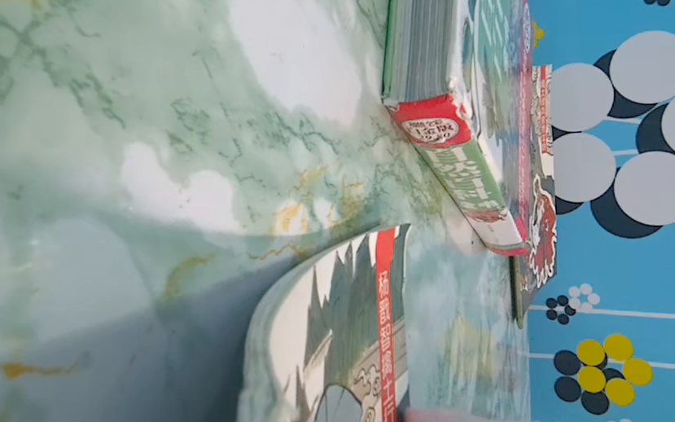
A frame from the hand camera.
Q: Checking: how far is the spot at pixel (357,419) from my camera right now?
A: Depth: 0.156 m.
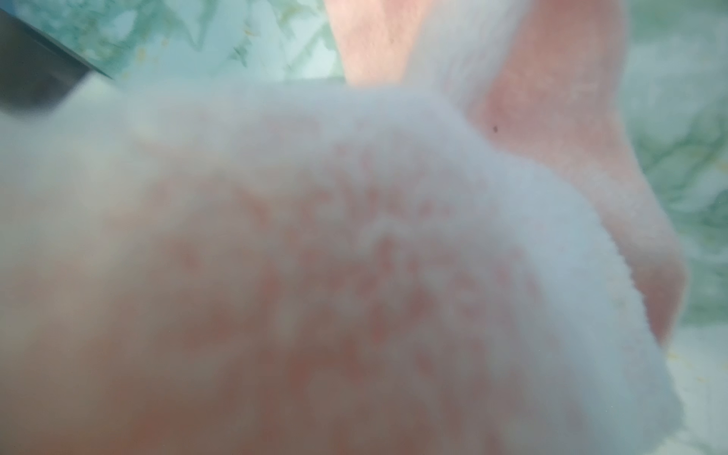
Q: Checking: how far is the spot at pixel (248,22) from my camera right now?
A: Depth: 0.180 m.
